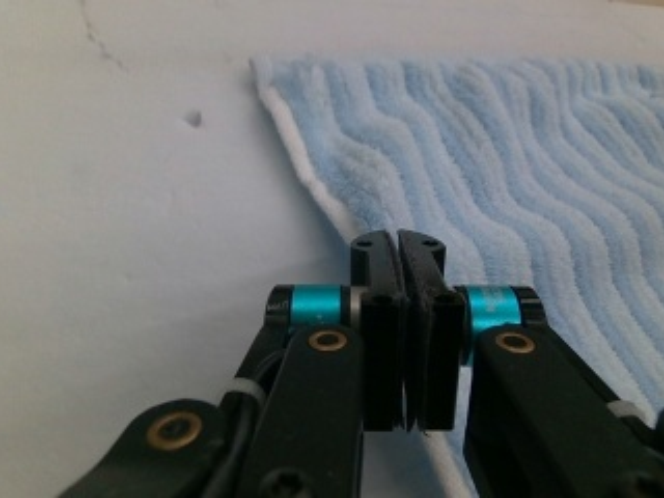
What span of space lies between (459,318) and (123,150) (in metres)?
0.10

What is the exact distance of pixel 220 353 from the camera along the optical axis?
10.6 centimetres

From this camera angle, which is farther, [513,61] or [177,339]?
[513,61]

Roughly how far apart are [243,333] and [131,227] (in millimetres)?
40

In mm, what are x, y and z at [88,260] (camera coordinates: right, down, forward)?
(-58, 3, 109)

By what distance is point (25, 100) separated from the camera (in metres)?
0.13

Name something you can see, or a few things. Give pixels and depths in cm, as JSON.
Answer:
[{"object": "towel", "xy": [575, 175], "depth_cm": 18.4}]

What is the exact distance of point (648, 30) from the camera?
1.032 feet

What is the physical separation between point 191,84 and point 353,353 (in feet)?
0.39

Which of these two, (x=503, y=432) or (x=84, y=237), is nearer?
(x=503, y=432)

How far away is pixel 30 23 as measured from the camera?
143 millimetres

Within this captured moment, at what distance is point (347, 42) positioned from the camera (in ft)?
0.62

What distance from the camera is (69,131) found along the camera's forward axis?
12.6 cm

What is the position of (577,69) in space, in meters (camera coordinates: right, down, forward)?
(0.124, -0.091, 0.222)

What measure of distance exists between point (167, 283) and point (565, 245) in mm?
132

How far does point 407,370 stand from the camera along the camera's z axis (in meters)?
0.08

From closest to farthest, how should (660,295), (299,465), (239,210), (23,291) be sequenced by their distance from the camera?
(299,465)
(23,291)
(239,210)
(660,295)

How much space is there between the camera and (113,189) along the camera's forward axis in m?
0.12
